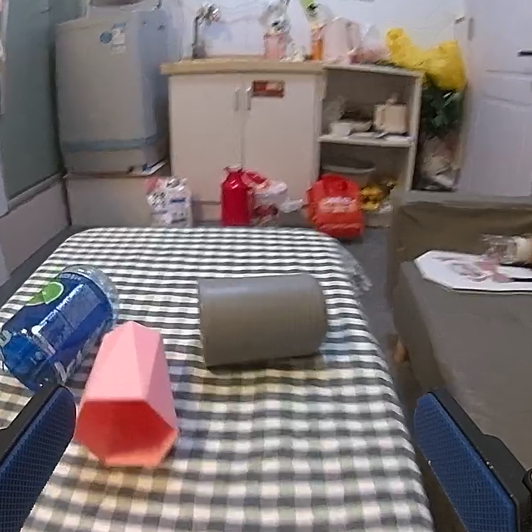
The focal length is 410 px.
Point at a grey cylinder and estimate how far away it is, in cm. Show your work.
Location: (253, 319)
Endpoints: (200, 324), (325, 311)
Apparent size = sqrt((325 - 200)**2 + (324 - 311)**2) = 126 px
Actual size ~ 9.6 cm
Distance = focal length * actual size / apparent size = 410 * 9.6 / 126 = 31.2 cm
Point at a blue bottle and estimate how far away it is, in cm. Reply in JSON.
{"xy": [43, 343], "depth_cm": 26.7}
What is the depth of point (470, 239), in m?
0.960
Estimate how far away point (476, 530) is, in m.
0.064
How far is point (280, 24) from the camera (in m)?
1.880
